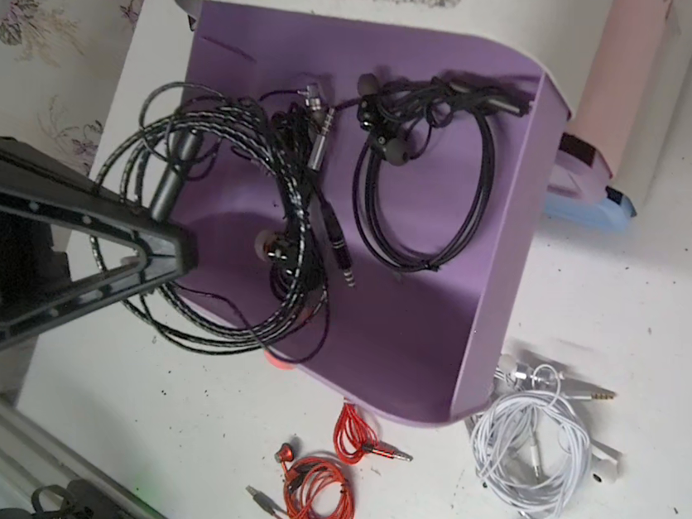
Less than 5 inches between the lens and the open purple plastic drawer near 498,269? no
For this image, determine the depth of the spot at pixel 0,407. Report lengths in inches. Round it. 29 inches
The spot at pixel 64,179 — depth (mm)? 215 millimetres
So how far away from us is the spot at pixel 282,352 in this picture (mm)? 233 millimetres
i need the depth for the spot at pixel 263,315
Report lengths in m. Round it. 0.28 metres
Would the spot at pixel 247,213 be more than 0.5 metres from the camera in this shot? no
